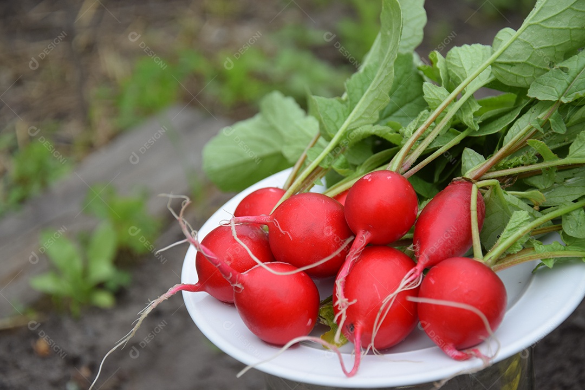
Prompt: From this vantage point, how far off is the radish root at column 297, row 341? Round it.
Response: Looking through the camera, the radish root at column 297, row 341 is about 0.33 metres away.

Prompt: is the camera less than 0.17 metres away from the radish at column 375, row 218
(Y/N)
Response: N

Prompt: From this vantage point, how far off is the spot at column 309, row 240? Round it.
Response: The z-distance from the camera to the spot at column 309, row 240 is 0.34 metres.

Prompt: depth from camera for the spot at column 228, row 247
Round it.
Response: As far as I can tell, the spot at column 228, row 247 is 0.36 metres from the camera.

Prompt: Pick the nearer of the green leaf at column 244, row 154 and the spot at column 316, row 247.
Response: For the green leaf at column 244, row 154 versus the spot at column 316, row 247, closer to the camera is the spot at column 316, row 247.

Prompt: What depth does the camera see the spot at column 563, row 15 at? Round it.
Response: The spot at column 563, row 15 lies at roughly 0.37 metres from the camera.

